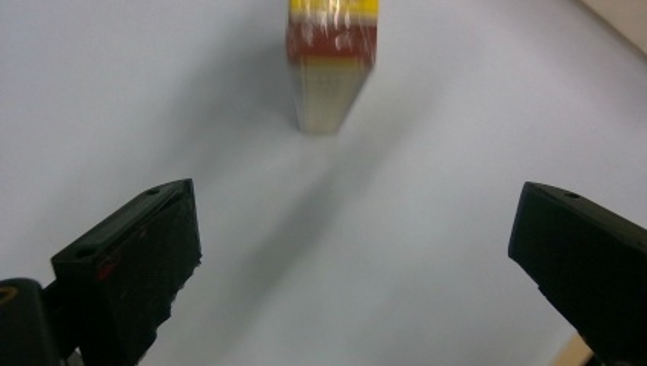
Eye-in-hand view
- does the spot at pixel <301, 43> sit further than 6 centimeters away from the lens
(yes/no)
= yes
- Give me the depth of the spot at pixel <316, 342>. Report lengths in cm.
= 20.5
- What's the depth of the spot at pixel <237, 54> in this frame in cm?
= 20.5
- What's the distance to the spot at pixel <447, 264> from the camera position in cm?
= 20.6
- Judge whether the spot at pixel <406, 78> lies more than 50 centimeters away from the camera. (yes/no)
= no
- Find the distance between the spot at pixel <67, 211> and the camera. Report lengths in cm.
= 20.4
